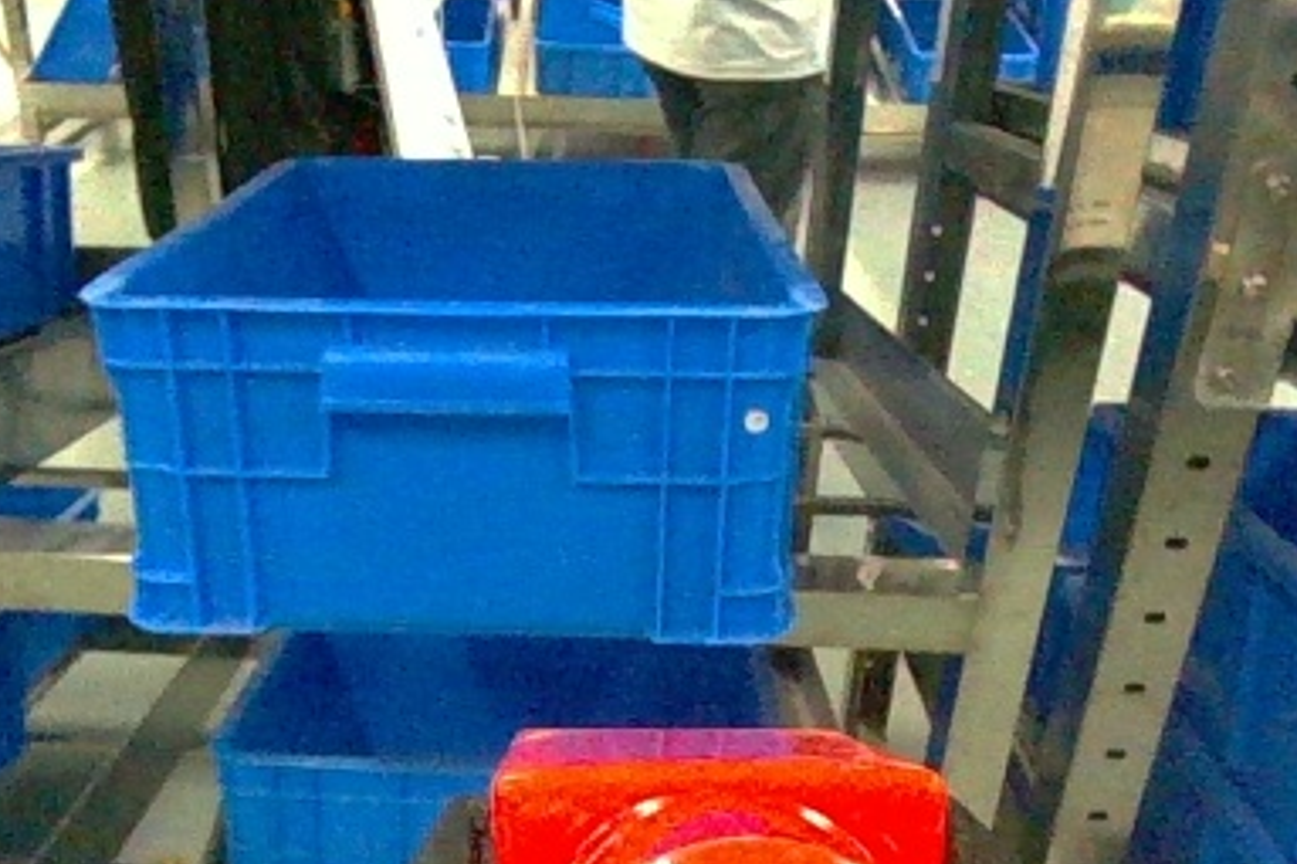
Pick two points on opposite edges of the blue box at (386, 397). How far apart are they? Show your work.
Actual size: about 30.9 cm
Endpoints: (119, 395), (799, 402)
Size in the image = sqrt((799 - 119)^2 + (402 - 395)^2) = 680 px
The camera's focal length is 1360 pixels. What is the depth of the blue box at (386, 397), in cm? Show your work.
Depth = focal length * actual size / size in the image = 1360 * 30.9 / 680 = 61.8 cm
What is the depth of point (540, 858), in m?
0.087
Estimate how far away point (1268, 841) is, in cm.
81.9
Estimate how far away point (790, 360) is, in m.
0.610
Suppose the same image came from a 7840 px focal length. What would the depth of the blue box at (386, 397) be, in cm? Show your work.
Depth = focal length * actual size / size in the image = 7840 * 30.9 / 680 = 356.3 cm
